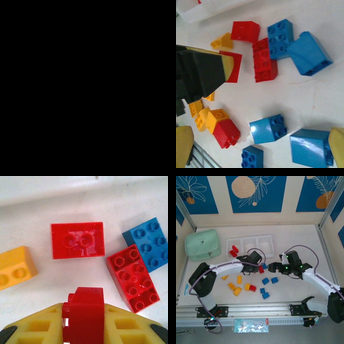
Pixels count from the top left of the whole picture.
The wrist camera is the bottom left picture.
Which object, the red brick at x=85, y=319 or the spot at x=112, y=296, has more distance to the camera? I'd go with the spot at x=112, y=296.
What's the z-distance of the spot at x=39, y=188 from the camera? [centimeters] The depth is 10.8 centimeters.
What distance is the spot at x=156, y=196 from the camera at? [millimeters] Maybe 158 millimeters.
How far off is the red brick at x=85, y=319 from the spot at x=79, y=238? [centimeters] roughly 7.3 centimeters
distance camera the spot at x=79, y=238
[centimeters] Looks like 12.6 centimeters.
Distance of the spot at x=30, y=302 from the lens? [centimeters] The depth is 14.2 centimeters.
